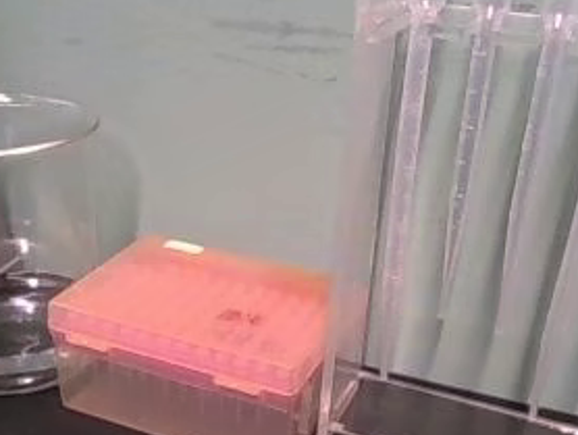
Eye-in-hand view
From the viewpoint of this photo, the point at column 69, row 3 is 40.4 centimeters away.
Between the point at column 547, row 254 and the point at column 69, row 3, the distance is 25.1 centimeters.
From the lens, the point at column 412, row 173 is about 36.3 centimeters away.
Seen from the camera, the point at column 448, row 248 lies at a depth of 37.2 centimeters.
